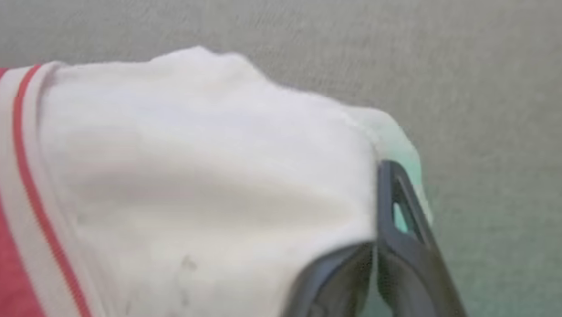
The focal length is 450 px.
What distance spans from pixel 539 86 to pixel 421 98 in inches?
2.25

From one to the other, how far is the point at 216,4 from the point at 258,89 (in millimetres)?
151

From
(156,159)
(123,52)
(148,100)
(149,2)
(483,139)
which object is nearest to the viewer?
(156,159)

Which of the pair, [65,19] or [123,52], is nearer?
[123,52]

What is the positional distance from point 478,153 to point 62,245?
14.7cm

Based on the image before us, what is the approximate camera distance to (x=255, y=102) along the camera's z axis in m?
0.142

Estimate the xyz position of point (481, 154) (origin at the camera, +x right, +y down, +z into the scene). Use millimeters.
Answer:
(83, -1, 175)

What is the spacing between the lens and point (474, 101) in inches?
7.60

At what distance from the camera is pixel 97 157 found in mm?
136

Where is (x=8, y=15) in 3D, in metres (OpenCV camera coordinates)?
(-0.169, -0.091, 0.312)

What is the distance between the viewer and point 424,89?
204 mm

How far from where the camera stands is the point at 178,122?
0.451ft

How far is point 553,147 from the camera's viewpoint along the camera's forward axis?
0.171 meters

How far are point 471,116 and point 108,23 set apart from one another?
216mm

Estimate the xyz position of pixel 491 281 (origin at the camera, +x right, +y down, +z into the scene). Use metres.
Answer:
(0.072, 0.043, 0.147)

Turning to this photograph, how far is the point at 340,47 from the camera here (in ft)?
0.762

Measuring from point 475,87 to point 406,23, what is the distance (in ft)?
0.200

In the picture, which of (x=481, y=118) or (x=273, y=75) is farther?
(x=273, y=75)

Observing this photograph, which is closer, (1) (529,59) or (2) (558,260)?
(2) (558,260)

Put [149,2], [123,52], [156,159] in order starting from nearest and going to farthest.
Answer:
[156,159], [123,52], [149,2]

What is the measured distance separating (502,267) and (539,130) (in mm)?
68

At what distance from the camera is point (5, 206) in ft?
0.459

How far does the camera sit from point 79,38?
27.7 cm
